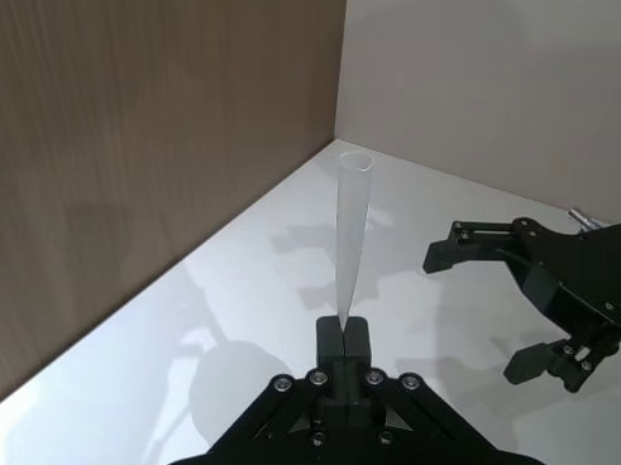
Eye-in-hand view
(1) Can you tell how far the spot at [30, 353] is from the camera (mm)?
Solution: About 437 millimetres.
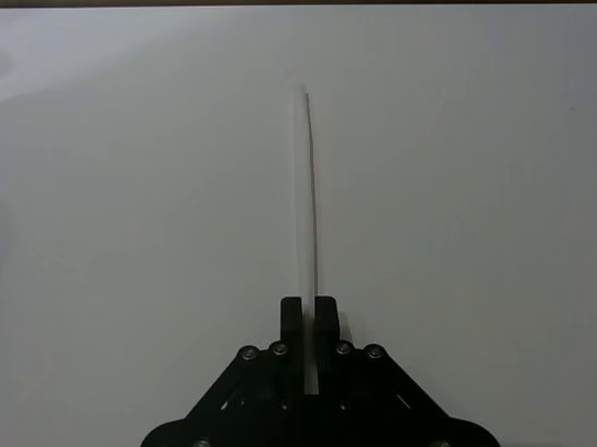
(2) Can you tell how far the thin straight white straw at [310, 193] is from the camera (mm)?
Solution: About 218 millimetres.
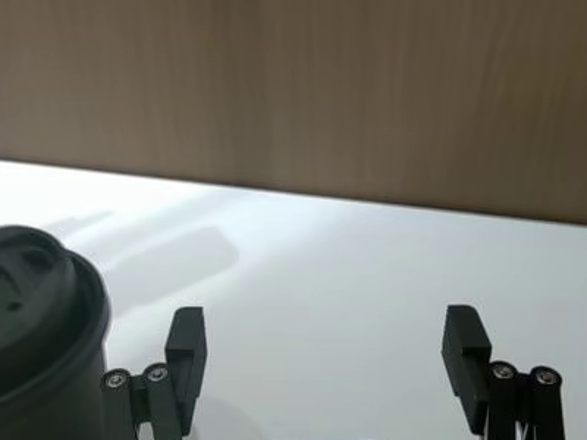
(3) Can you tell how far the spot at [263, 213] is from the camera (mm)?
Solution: About 464 millimetres.
